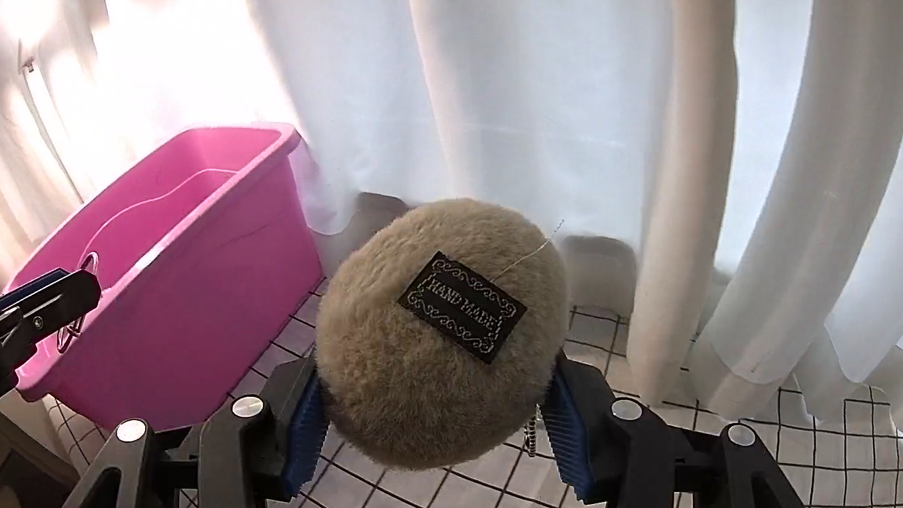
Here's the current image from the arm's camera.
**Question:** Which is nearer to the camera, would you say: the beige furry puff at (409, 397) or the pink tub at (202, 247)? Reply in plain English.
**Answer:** When the beige furry puff at (409, 397) and the pink tub at (202, 247) are compared by distance to the camera, the closer is the beige furry puff.

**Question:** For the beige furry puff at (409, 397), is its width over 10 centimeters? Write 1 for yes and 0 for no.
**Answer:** 0

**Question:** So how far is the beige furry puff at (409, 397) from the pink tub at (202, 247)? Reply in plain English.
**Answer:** The straight-line distance between the beige furry puff at (409, 397) and the pink tub at (202, 247) is 28.9 centimeters.

